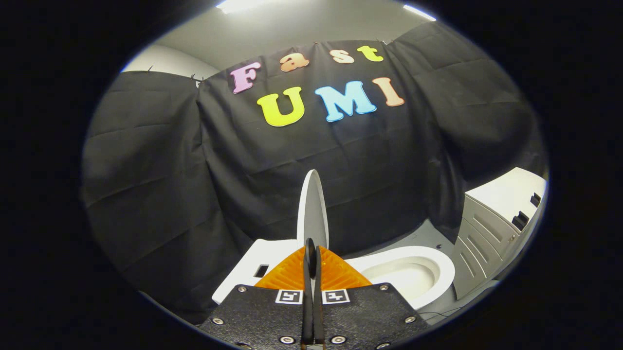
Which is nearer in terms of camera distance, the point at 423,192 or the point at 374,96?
the point at 374,96

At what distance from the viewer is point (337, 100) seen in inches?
35.98

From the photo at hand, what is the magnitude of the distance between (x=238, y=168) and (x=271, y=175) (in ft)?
0.775

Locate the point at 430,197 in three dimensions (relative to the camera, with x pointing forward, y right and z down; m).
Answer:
(1.031, 0.901, 0.147)

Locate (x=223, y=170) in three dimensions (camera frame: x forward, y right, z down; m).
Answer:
(0.953, -0.634, -0.083)

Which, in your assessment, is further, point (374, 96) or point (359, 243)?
point (359, 243)

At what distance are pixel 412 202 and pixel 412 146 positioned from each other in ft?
1.568

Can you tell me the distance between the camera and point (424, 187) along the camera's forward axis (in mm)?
1029

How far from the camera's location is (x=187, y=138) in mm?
773

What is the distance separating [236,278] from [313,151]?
33.43 inches

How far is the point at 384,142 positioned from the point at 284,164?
0.665 meters

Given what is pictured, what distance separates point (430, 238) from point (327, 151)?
1.067 m

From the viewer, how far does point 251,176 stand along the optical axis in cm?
97.2

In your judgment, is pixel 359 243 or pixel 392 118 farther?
pixel 359 243

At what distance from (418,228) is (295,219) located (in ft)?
3.321

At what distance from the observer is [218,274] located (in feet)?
2.182

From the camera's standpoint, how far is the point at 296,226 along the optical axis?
1.017 metres

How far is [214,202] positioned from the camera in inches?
35.37

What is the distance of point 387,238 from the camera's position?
1.072 metres

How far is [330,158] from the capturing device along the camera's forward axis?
0.964 meters

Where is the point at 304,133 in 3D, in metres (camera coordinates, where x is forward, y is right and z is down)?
(0.946, -0.071, -0.338)
